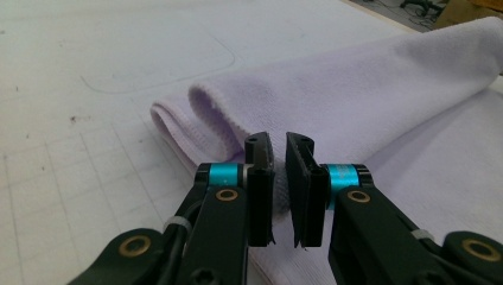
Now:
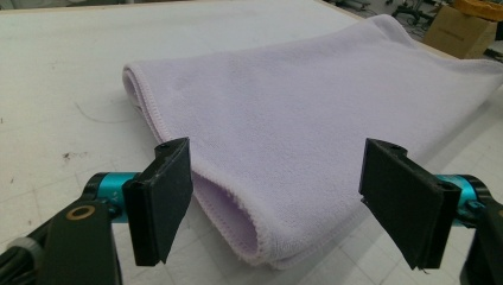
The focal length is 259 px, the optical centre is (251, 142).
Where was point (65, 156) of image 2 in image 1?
[72, 119]
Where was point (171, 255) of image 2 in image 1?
[159, 198]
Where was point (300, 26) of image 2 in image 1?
[295, 13]
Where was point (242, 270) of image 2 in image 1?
hidden
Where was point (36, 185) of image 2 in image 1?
[47, 141]
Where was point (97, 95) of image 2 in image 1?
[100, 70]
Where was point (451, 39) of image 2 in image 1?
hidden
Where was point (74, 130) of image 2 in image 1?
[79, 98]
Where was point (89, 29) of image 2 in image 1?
[93, 11]
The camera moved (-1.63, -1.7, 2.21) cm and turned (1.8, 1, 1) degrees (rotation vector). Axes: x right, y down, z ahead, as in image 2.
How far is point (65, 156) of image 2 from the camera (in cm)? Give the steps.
Match in image 1: (72, 119)
Lens distortion: small
Without the rotation = (72, 119) rotated by (-1.8, -1, -1) degrees = (65, 130)
Parallax in y = 130 - 156 = -26 px
Pixels from centre = 130 - 142 = -12 px
Depth = (focal length * move down - pixels from centre * move ahead) / parallax = (259 * (-1.7) - (-12) * 2.21) / (-26) = (-440.3 - (-26.52)) / (-26) = -413.78 / (-26) = 15.9 cm
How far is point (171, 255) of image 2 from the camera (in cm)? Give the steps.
Match in image 1: (159, 198)
Lens distortion: small
Without the rotation = (159, 198) rotated by (-1.8, -1, -1) degrees = (154, 209)
Parallax in y = 209 - 255 = -46 px
Pixels from centre = 209 - 142 = 67 px
Depth = (focal length * move down - pixels from centre * move ahead) / parallax = (259 * (-1.7) - 67 * 2.21) / (-46) = (-440.3 - 148.07) / (-46) = -588.37 / (-46) = 12.8 cm
